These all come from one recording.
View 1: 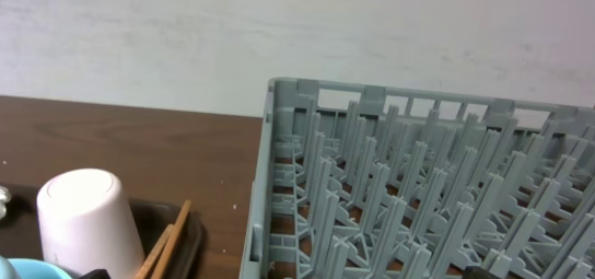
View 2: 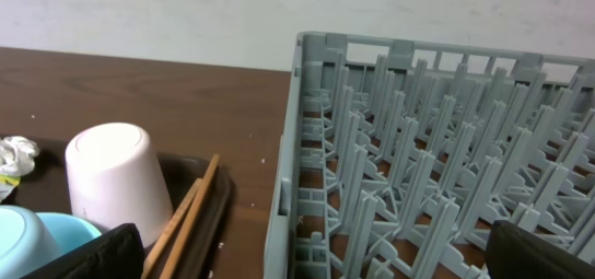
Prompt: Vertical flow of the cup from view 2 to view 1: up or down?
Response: down

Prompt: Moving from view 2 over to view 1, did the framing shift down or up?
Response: up

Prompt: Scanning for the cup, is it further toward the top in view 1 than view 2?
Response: no

